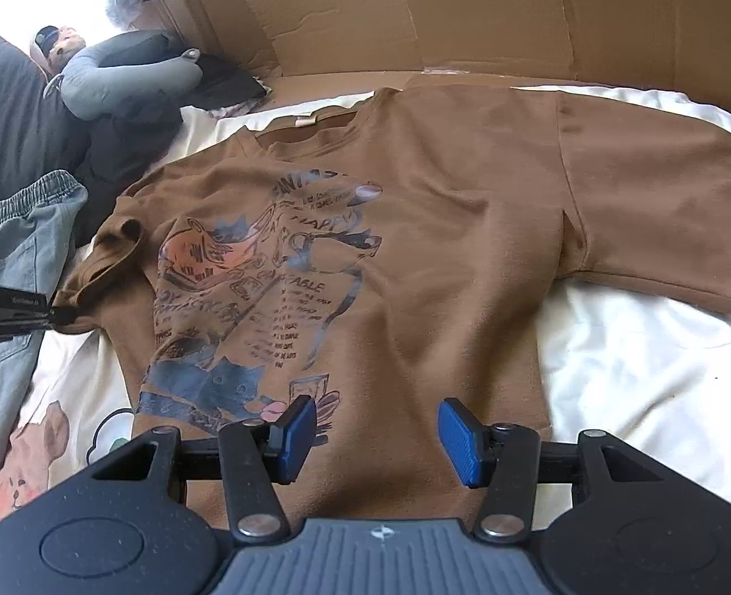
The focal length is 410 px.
In this picture, how far from the camera is the cardboard at <500, 14>? Roughly is fine. -> Around 372 mm
Range to the brown T-shirt at <444, 220>? Roughly is fine. -> Around 267 mm
Looking from the camera, how much further away is pixel <642, 148> than pixel <260, 410>? Roughly is fine. -> Around 42 mm
Estimate, in the real 3D scene, the distance from the brown T-shirt at <444, 220> to the white sheet at <638, 375>. Roughly is fine. -> Around 156 mm
Depth of the white sheet at <638, 375> from the viewer? Roughly is fine. -> Around 184 mm
Estimate the distance from the camera to pixel <449, 14>. Roughly is fine. -> Around 410 mm
Give the depth of pixel <552, 174> relative to the camera. Roughly is fine. -> Around 274 mm
